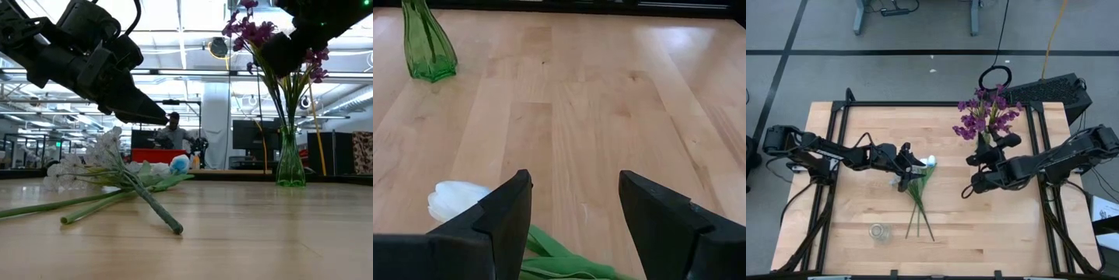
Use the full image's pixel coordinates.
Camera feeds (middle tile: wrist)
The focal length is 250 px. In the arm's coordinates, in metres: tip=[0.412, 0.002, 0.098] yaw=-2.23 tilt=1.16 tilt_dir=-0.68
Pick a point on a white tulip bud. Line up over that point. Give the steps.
White tulip bud: pixel (458, 199)
Going straight down, the gripper lands at: (562, 266)
Error right in the picture ~ -0.067 m
Error up in the picture ~ 0.024 m
Picture right, in the arm's axes = (cos(yaw), sin(yaw)) = (cos(-2.23), sin(-2.23)) = (-0.612, -0.790)
Picture up, in the arm's axes = (-sin(yaw), cos(yaw)) = (0.790, -0.612)
Move = error right * picture right + error up * picture up = -0.067 * (-0.612, -0.790) + 0.024 * (0.790, -0.612) = (0.060, 0.038) m
New position = tip + move = (0.412, 0.002) + (0.060, 0.038) = (0.472, 0.040) m
Distance to move = sqrt(0.060**2 + 0.038**2) = 0.071 m
Lined up to begin with (within 0.02 m)? 0.071 >= 0.02, so no
